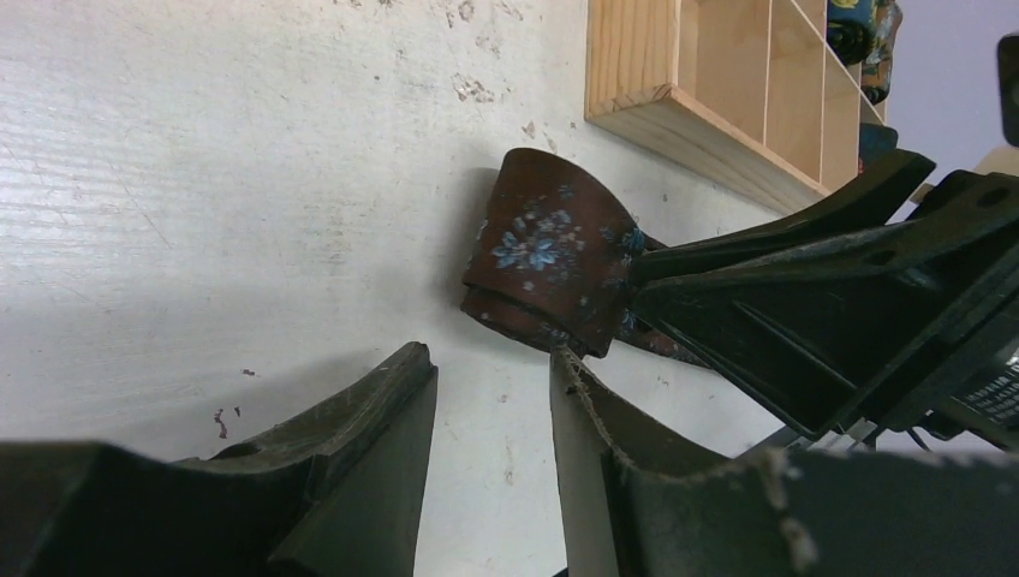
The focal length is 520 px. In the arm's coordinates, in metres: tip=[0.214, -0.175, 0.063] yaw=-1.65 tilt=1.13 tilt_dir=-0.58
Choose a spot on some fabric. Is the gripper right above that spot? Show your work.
Fabric: pixel (560, 241)
Going straight down, the gripper lands at: (385, 344)
Gap right in the picture ≈ 0.042 m
Gap up in the picture ≈ 0.037 m
Picture right, in the arm's axes = (cos(yaw), sin(yaw)) = (cos(-1.65), sin(-1.65)) = (-0.079, -0.997)
Picture up, in the arm's axes = (-sin(yaw), cos(yaw)) = (0.997, -0.079)
Move = gap right × picture right + gap up × picture up = 0.042 × (-0.079, -0.997) + 0.037 × (0.997, -0.079) = (0.034, -0.045) m
Target = tip + move = (0.214, -0.175) + (0.034, -0.045) = (0.248, -0.220) m
Distance to move = √(0.034² + (-0.045)²) = 0.056 m
Lined up (within 0.02 m)? 0.056 ≥ 0.02, so no
